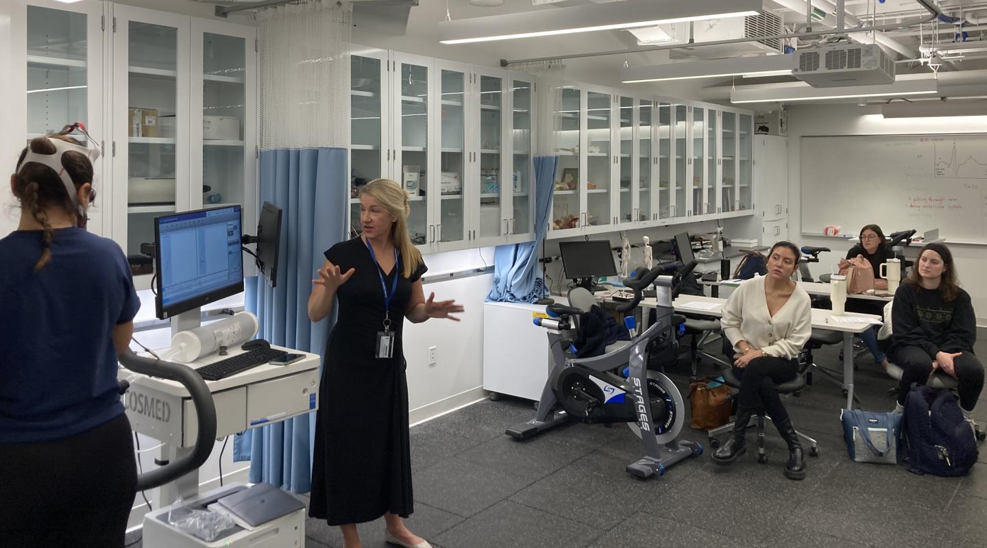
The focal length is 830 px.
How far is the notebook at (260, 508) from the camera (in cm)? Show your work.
Endpoints: (216, 501), (305, 506)
True span ≈ 32.6 cm
Span in the image = √((305 − 216)² + (506 − 501)²) = 89 px
Distance from the camera = focal length × true span / span in the image = 830 × 32.6 / 89 = 304.0 cm
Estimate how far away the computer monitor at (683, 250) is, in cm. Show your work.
Endpoints: (680, 233), (688, 263)
True span ≈ 29.3 cm
Span in the image = √((688 − 680)² + (263 − 233)²) = 31 px
Distance from the camera = focal length × true span / span in the image = 830 × 29.3 / 31 = 784.5 cm
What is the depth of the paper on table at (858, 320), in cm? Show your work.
Endpoints: (828, 319), (881, 321)
True span ≈ 32.9 cm
Span in the image = √((881 − 828)² + (321 − 319)²) = 53 px
Distance from the camera = focal length × true span / span in the image = 830 × 32.9 / 53 = 515.2 cm
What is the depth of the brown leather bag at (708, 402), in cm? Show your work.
Endpoints: (710, 379), (710, 430)
True span ≈ 30.9 cm
Span in the image = 430 − 379 = 51 px
Distance from the camera = focal length × true span / span in the image = 830 × 30.9 / 51 = 502.9 cm
